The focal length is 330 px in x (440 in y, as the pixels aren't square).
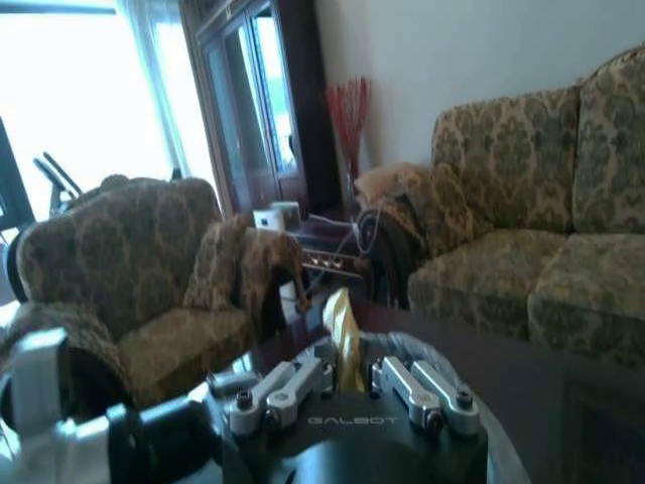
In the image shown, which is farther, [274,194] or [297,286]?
[274,194]

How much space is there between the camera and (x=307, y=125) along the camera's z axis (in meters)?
2.91

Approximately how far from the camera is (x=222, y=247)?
1725 mm

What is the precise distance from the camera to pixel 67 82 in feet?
10.61

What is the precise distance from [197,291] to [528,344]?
1542 mm

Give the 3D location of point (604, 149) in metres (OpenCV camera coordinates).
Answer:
(1.258, -0.331, 1.464)

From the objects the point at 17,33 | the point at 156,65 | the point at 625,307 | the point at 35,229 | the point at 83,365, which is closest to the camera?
the point at 625,307

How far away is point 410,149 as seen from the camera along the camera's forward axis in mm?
2559

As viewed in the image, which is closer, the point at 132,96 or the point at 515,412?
the point at 515,412

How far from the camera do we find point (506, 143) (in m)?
1.75

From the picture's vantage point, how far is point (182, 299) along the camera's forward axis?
191.9 centimetres

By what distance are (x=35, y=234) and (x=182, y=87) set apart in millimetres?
2700

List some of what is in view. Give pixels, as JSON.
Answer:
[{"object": "yellowish shiny wrapper", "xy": [342, 338]}]

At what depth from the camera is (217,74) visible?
3.79m

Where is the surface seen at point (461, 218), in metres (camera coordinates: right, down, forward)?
(0.712, -0.116, 1.714)

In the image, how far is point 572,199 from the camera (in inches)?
61.42

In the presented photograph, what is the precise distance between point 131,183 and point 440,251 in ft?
5.69

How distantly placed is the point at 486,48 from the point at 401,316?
156.4 cm
